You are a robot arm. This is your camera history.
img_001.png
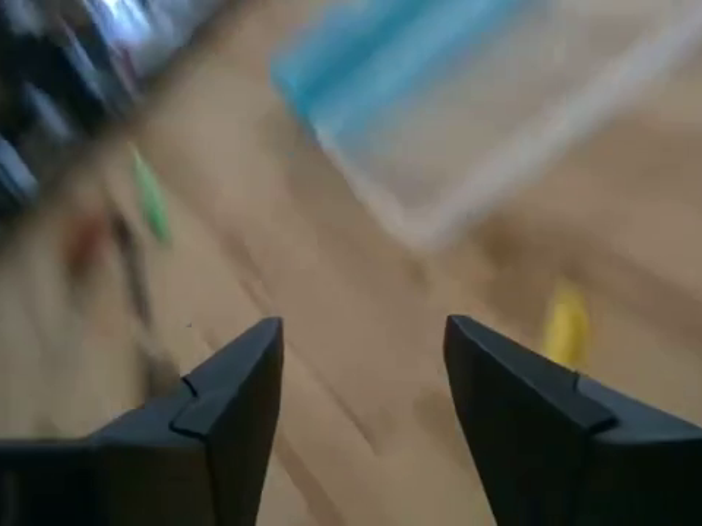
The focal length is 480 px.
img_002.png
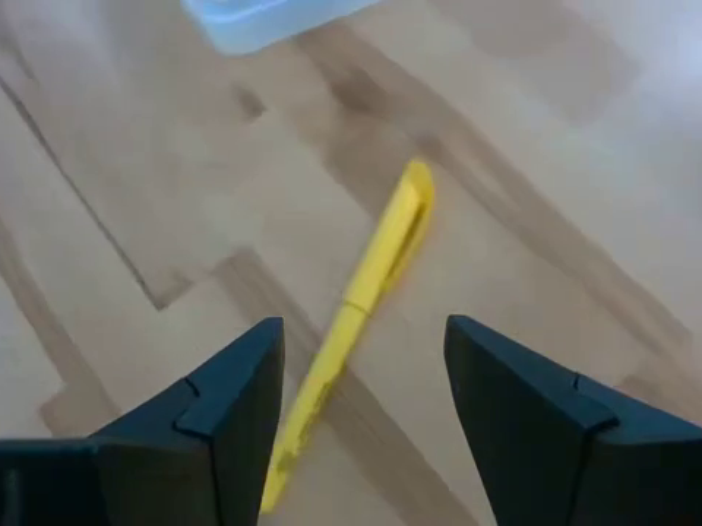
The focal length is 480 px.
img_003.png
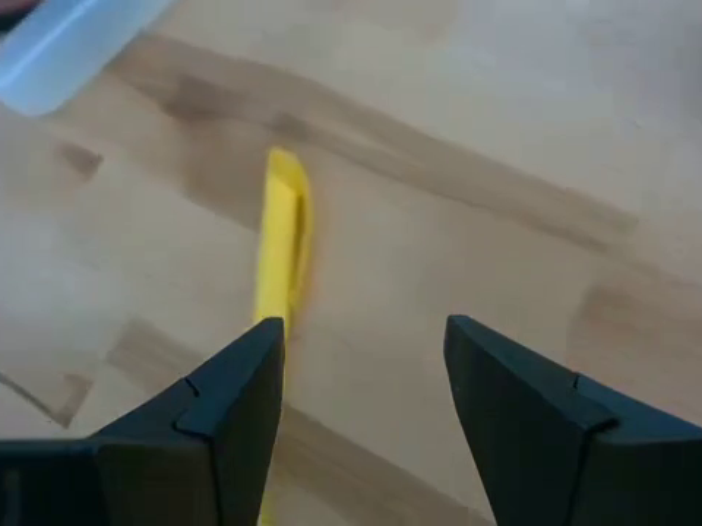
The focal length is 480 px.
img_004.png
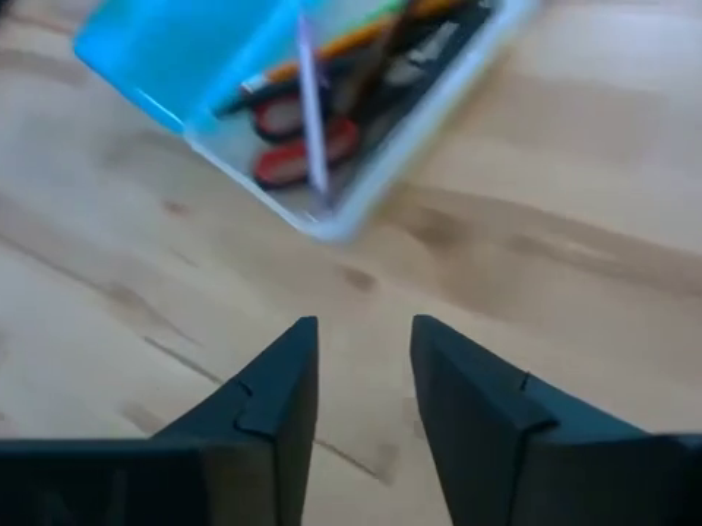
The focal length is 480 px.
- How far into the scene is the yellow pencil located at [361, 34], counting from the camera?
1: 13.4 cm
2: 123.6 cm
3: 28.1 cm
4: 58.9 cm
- 3
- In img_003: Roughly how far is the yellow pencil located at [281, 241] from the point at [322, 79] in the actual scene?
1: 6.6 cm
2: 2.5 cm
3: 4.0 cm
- 1
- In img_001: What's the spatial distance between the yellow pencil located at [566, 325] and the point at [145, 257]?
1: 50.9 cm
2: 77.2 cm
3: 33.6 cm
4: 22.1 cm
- 3
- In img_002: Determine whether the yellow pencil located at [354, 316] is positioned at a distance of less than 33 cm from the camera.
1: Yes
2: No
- 1
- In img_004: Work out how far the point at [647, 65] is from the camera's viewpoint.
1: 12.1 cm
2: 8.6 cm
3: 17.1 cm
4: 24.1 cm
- 4
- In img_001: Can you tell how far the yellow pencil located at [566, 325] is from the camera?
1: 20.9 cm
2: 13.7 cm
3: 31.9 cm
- 1
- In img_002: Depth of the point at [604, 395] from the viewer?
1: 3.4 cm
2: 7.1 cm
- 2
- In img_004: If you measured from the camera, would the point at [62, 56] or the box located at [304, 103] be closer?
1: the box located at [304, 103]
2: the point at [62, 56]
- 1
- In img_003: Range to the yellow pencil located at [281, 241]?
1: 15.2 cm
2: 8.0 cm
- 1
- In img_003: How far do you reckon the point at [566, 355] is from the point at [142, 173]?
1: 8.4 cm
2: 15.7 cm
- 2
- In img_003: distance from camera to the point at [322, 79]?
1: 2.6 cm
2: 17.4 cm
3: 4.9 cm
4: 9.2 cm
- 2
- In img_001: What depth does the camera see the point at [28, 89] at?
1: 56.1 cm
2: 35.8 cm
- 1
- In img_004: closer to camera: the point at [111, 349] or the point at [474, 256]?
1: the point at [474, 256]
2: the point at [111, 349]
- 1
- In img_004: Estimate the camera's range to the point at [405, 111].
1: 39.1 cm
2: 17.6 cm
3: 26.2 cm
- 3
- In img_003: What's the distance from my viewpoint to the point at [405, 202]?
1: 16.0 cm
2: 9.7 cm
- 1
